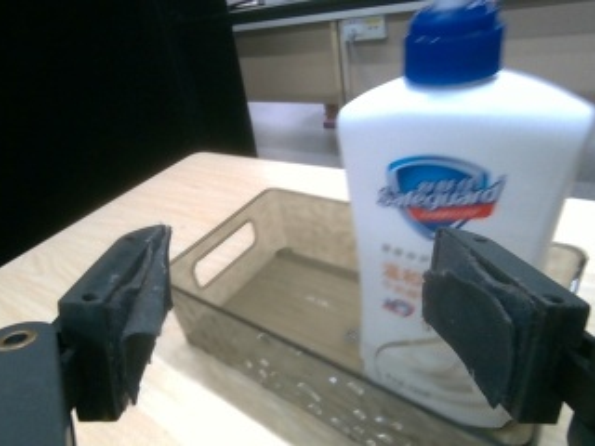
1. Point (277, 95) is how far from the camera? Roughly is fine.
1.94 m.
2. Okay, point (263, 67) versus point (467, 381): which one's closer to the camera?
Point (467, 381).
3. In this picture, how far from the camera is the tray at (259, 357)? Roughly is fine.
0.27 m.
